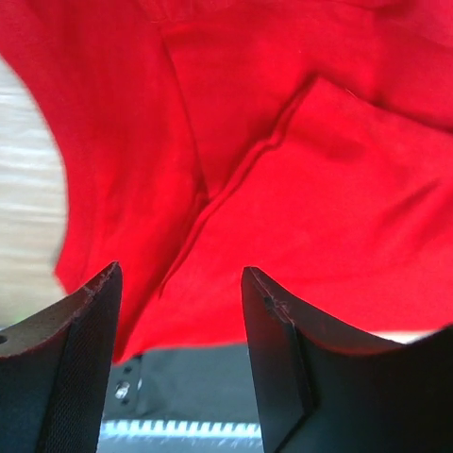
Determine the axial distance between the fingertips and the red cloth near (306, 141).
about 8.5 cm
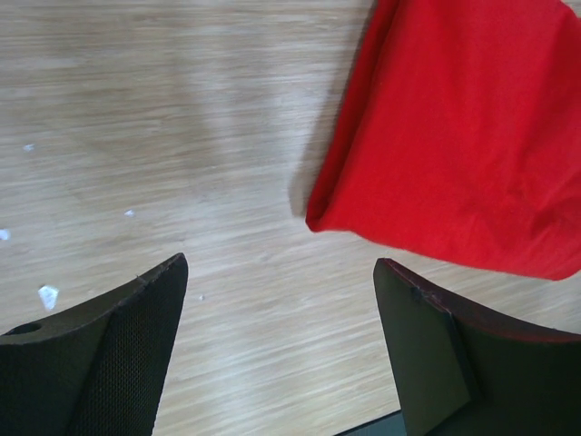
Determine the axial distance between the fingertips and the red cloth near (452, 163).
about 10.9 cm
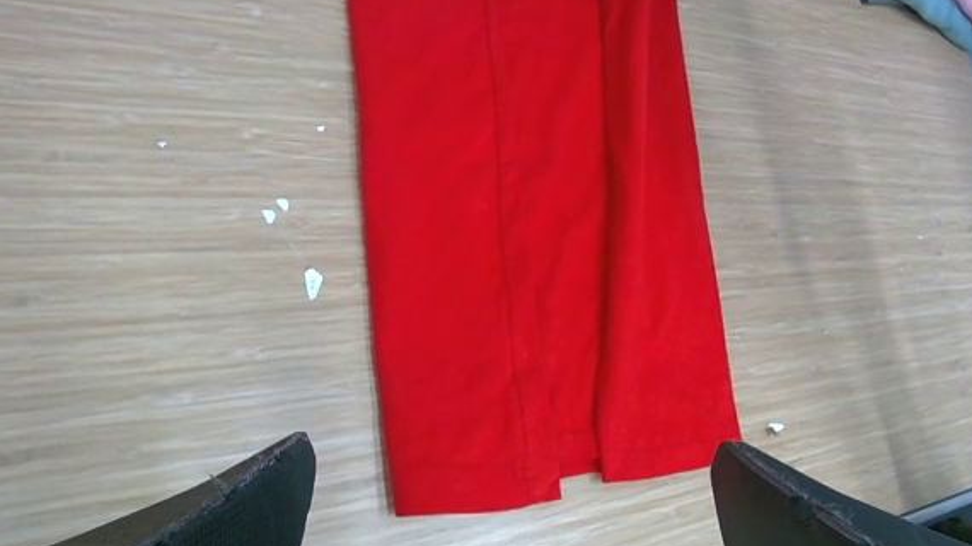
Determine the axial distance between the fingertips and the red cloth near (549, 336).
about 19.9 cm
